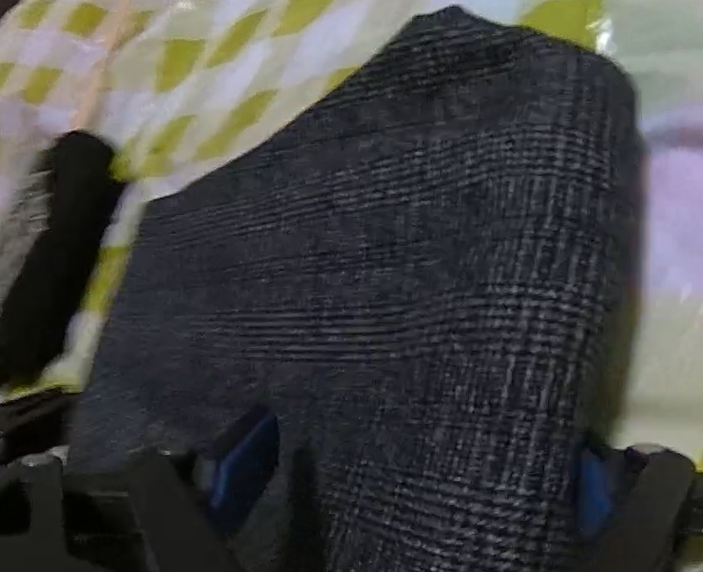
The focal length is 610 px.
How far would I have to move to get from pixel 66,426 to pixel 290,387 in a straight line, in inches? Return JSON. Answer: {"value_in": 6.3}
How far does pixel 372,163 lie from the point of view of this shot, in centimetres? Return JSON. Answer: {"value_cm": 17.3}
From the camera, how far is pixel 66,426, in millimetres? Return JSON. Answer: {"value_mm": 259}
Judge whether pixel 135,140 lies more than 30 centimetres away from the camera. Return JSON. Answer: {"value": true}
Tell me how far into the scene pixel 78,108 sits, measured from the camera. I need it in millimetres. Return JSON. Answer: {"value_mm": 691}
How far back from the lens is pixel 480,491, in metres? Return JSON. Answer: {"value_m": 0.112}
